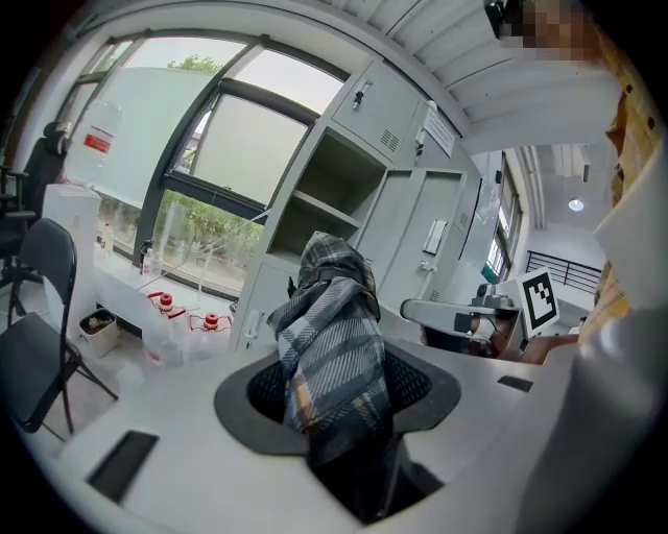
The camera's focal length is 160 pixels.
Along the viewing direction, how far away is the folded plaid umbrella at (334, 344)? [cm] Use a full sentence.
From the viewpoint of this photo, the folded plaid umbrella at (334, 344) is 7.7cm away.

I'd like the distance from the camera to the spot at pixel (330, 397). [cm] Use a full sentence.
The spot at pixel (330, 397) sits 6.4cm from the camera.

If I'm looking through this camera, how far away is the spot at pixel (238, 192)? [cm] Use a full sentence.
Along the camera's viewing axis, the spot at pixel (238, 192) is 98.7cm out.

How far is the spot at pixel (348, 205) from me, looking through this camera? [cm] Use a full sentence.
The spot at pixel (348, 205) has a depth from the camera of 73.7cm.

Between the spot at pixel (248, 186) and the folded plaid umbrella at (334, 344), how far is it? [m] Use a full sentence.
From the folded plaid umbrella at (334, 344) to the spot at pixel (248, 186) it is 1.276m.

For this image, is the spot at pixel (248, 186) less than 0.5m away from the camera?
no

